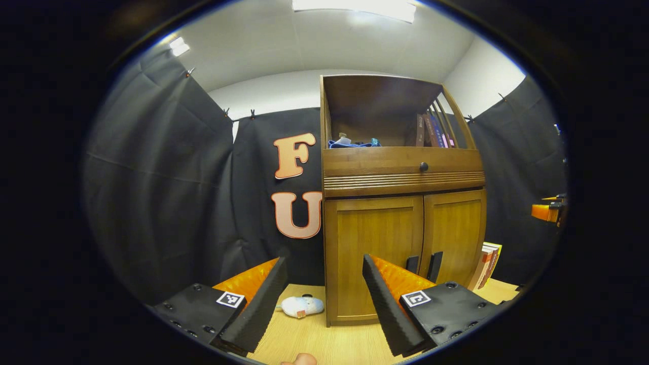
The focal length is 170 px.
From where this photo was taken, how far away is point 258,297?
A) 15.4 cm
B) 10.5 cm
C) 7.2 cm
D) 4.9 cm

C) 7.2 cm

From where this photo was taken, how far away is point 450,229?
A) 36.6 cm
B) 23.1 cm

A) 36.6 cm

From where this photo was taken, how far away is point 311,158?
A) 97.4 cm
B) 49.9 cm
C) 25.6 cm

A) 97.4 cm

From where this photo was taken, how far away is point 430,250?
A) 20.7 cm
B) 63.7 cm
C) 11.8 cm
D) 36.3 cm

D) 36.3 cm

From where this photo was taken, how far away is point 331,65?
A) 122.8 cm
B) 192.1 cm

B) 192.1 cm

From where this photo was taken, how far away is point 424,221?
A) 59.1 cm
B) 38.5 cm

B) 38.5 cm

